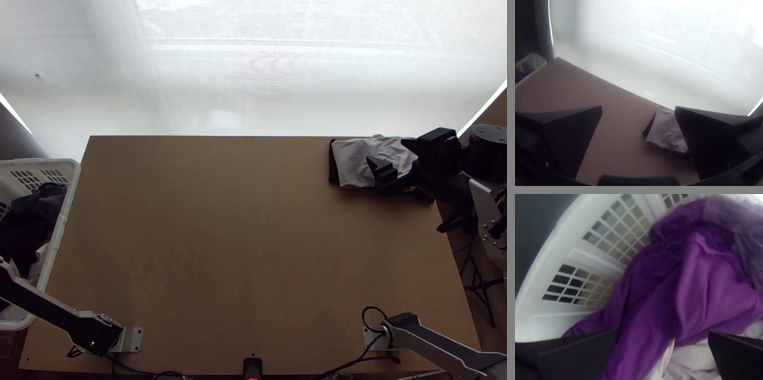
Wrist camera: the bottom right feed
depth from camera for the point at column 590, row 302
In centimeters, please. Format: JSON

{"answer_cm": 33.2}

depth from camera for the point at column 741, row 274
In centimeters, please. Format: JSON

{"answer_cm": 22.2}

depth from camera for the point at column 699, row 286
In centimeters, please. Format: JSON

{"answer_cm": 19.9}

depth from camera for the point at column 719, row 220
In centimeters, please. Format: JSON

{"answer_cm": 26.2}

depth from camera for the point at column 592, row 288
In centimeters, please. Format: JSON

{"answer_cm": 31.1}

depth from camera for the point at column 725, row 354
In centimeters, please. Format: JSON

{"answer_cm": 7.6}

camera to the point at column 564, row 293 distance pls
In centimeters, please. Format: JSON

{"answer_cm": 26.7}

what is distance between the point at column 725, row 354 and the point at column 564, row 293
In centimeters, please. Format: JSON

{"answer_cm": 26.7}

